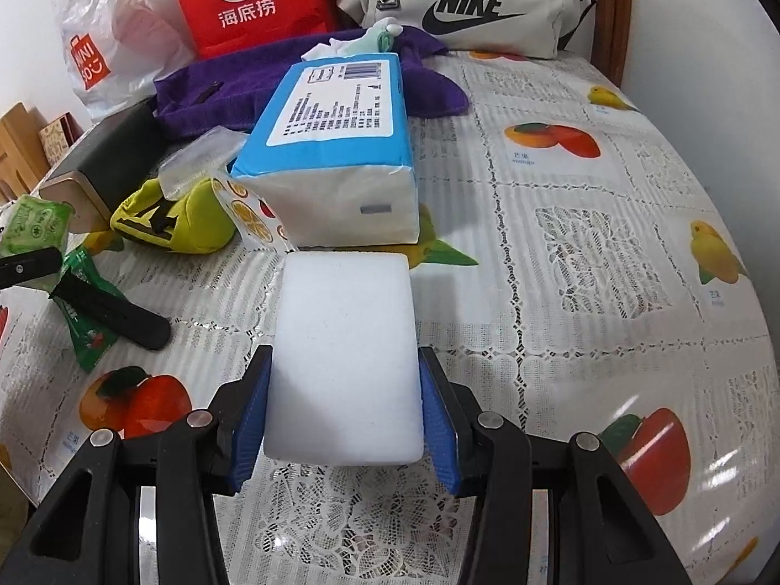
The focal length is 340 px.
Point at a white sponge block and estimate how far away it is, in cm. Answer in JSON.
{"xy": [345, 381], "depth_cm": 10.4}
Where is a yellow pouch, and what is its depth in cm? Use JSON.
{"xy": [192, 224], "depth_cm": 18.5}
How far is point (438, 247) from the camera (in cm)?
17.7
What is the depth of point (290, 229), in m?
0.180
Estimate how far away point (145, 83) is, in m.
0.432
